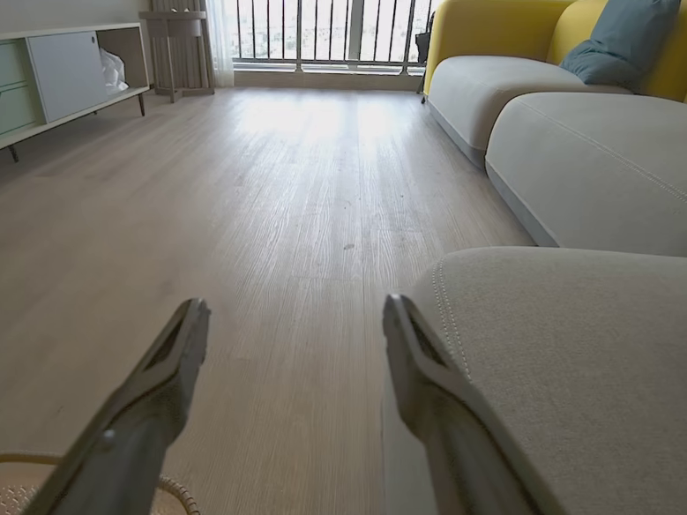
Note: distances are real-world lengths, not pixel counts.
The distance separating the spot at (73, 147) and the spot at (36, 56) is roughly 0.50 m.
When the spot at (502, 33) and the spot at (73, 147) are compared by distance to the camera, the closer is the spot at (73, 147).
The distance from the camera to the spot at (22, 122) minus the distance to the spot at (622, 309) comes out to 1.09 m.
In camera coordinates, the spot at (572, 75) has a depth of 1.71 m.
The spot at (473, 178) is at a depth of 1.72 m.
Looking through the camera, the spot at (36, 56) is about 1.46 m away.
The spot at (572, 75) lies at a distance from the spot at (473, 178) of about 0.53 m.
